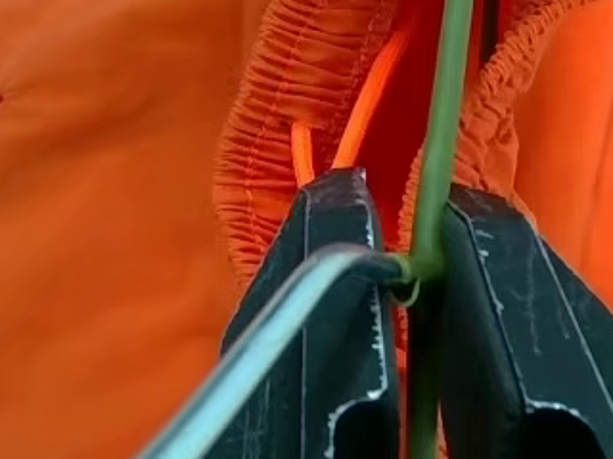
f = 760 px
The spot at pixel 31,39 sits 24.6cm from the camera.
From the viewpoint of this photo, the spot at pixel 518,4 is 11.9cm away.
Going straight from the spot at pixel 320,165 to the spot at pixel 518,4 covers 4.2cm.
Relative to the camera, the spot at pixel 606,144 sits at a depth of 21.3cm.
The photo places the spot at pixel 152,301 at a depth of 22.0cm.
